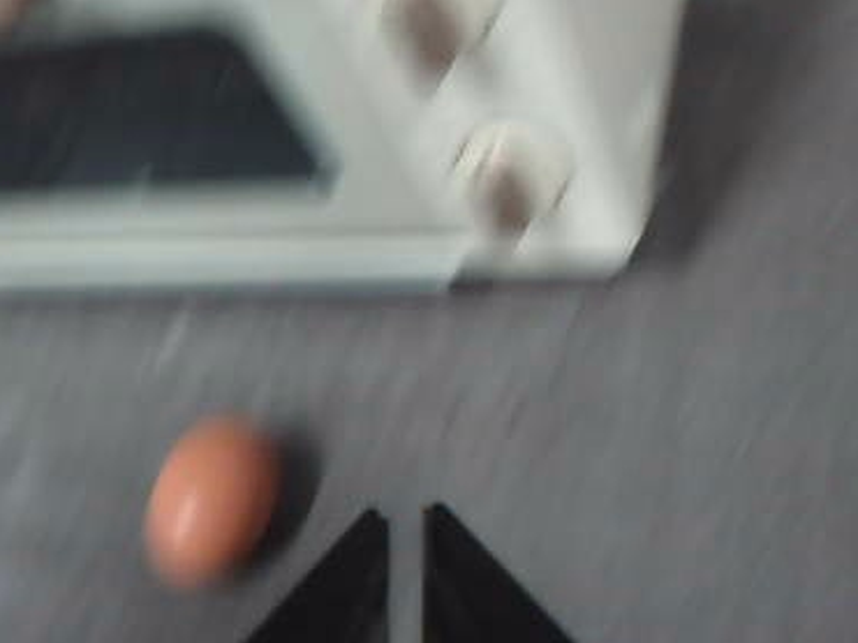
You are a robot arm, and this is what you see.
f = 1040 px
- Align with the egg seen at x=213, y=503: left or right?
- Left
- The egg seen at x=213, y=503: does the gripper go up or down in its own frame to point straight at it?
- Down
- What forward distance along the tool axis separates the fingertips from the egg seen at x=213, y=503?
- 19.8cm
